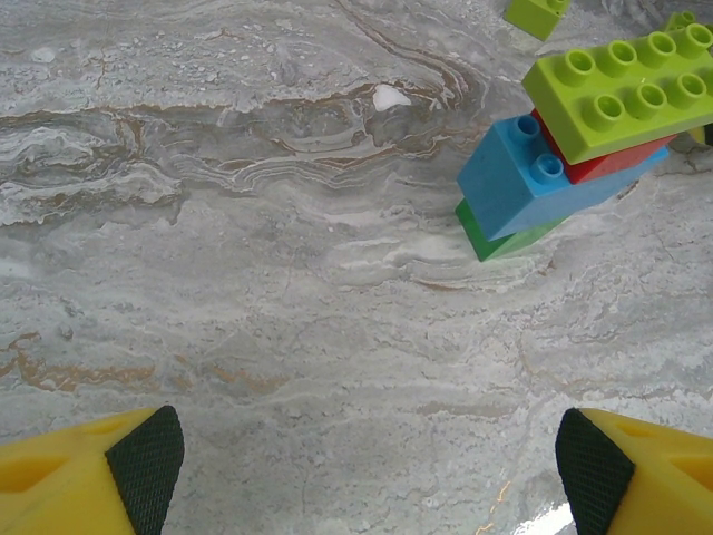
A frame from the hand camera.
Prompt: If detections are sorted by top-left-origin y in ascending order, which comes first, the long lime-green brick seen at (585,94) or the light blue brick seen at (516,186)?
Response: The long lime-green brick

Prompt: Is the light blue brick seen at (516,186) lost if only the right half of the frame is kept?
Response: No

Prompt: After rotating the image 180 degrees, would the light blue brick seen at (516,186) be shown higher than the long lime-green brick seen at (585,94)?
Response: Yes

